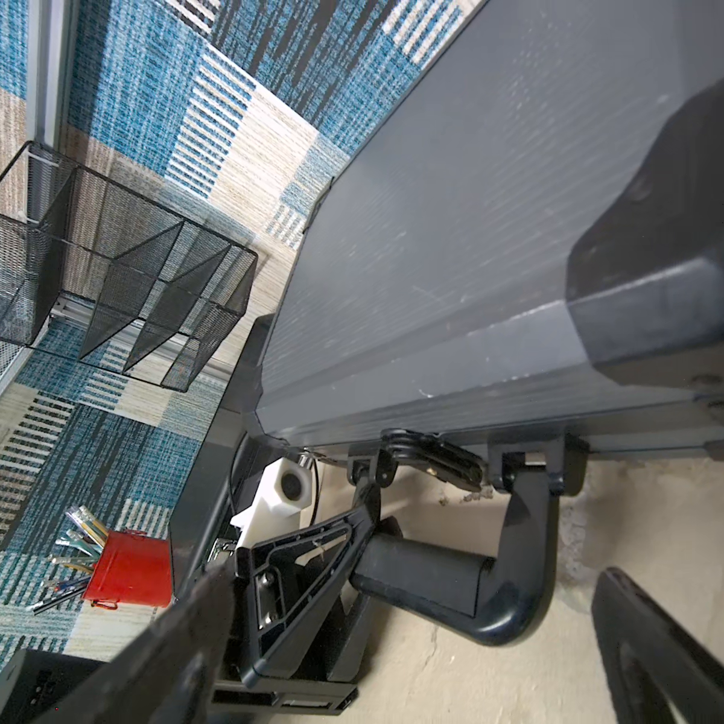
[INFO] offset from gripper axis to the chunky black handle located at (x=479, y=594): right 2.2 centimeters and down 4.3 centimeters
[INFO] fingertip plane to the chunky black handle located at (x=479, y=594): 3.0 centimeters
